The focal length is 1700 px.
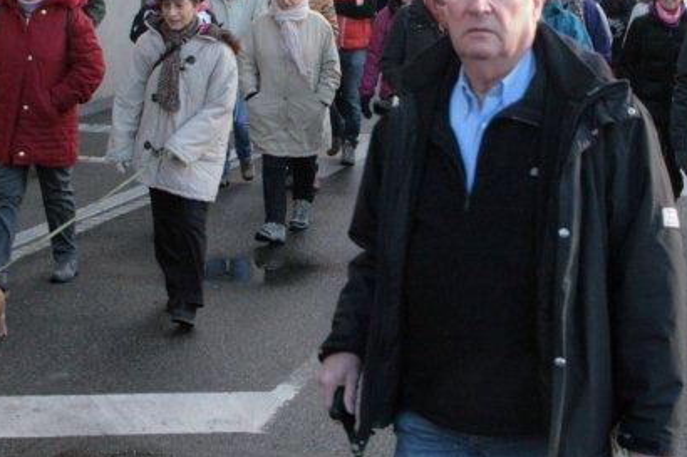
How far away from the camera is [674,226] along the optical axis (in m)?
3.59

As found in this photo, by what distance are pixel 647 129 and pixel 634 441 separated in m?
0.62

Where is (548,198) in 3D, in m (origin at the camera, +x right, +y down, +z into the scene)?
(0.40, -0.06, 3.32)

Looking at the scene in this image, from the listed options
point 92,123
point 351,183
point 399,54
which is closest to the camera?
point 399,54

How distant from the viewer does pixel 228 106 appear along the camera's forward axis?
8.42 m

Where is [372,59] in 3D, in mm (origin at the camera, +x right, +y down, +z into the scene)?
(232, -1335, 13398)

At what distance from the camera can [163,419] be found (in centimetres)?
662

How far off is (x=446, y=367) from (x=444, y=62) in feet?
2.05

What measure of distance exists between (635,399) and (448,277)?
0.44 metres

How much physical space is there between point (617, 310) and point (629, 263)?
0.10m

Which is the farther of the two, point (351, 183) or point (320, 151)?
point (351, 183)

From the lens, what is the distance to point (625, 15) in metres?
22.7

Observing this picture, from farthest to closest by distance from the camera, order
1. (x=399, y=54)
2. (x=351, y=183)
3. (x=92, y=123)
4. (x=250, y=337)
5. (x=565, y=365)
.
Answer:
(x=92, y=123), (x=351, y=183), (x=399, y=54), (x=250, y=337), (x=565, y=365)

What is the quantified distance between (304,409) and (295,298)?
7.51ft

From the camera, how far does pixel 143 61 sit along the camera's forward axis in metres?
8.55

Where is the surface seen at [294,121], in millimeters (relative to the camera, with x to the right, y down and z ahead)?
(-312, -676, 10719)

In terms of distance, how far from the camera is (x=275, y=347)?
25.8 ft

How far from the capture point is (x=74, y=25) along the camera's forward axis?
887cm

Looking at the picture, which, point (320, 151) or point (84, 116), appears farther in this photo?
point (84, 116)

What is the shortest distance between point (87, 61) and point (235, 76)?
35.6 inches

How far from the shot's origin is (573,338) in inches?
130

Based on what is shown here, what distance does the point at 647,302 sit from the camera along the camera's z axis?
335 centimetres
